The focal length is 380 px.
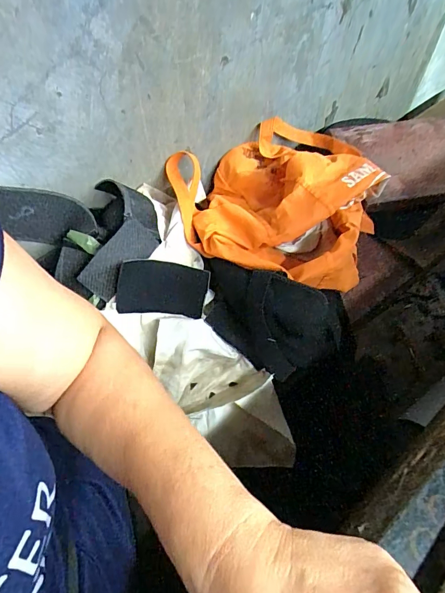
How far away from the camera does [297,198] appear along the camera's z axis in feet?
1.699

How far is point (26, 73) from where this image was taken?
1.228 feet

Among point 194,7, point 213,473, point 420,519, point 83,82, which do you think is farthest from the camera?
point 194,7

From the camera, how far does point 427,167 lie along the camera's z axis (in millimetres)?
639

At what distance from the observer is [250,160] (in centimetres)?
63.0

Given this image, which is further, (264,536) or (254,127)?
(254,127)

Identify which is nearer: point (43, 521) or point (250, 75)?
point (43, 521)

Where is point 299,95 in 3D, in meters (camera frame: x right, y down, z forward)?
(0.132, -0.344, 0.645)

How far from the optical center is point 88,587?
0.301m

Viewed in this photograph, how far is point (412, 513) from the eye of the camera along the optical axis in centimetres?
24.3

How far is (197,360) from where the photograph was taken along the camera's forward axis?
0.510 m

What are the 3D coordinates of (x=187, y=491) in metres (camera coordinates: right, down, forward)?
(-0.019, 0.104, 0.202)

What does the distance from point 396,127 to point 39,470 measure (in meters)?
0.750

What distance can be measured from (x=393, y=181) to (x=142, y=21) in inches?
16.70

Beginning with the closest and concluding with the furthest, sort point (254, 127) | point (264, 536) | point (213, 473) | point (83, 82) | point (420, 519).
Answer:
point (264, 536)
point (213, 473)
point (420, 519)
point (83, 82)
point (254, 127)

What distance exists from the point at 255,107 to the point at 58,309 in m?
0.486

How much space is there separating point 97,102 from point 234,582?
47.6cm

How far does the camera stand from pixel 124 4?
39.3 centimetres

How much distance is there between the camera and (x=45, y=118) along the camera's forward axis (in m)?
0.415

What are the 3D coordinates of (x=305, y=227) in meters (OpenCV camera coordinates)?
(0.112, -0.094, 0.512)

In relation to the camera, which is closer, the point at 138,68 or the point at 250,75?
the point at 138,68

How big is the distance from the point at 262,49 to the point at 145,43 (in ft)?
0.600

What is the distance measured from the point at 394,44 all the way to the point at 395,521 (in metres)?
0.829
